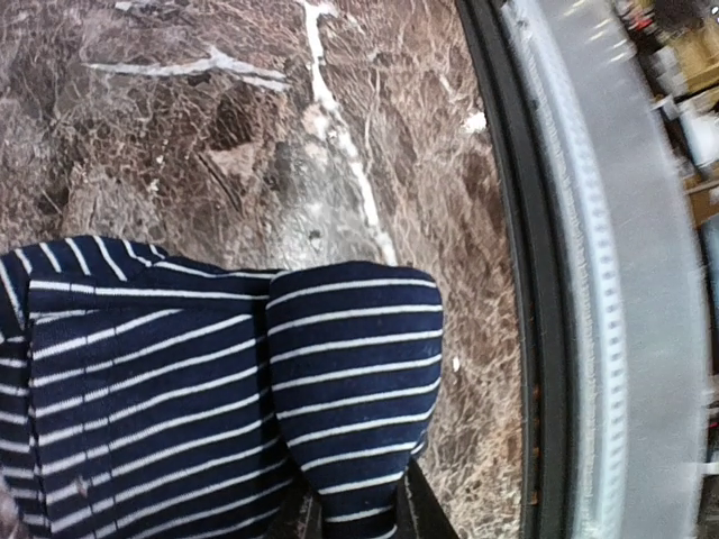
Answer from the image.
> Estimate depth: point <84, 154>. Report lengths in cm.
9.0
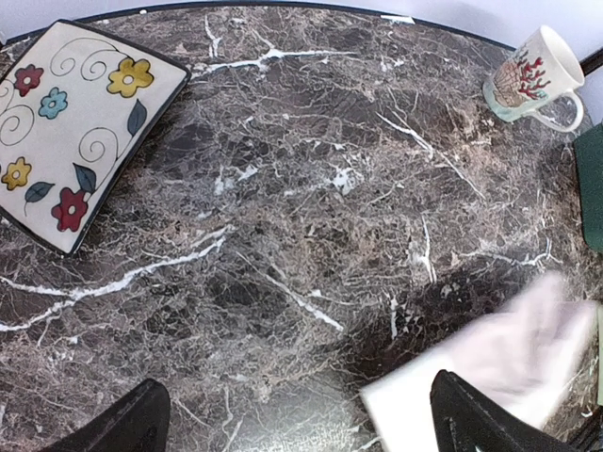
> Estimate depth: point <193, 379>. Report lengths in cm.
24.2
